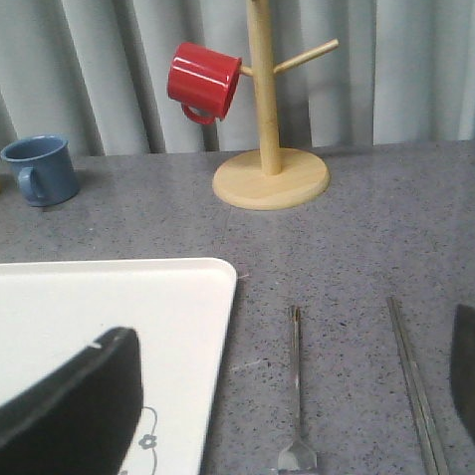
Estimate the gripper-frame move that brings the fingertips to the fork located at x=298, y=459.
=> 1 mm right / 180 mm down / 144 mm forward
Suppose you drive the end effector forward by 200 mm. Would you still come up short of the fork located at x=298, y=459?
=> no
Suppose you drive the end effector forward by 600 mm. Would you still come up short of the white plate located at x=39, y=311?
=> no
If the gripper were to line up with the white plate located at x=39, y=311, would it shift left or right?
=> left
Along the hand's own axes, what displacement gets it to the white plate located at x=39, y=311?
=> 228 mm left / 156 mm down / 286 mm forward
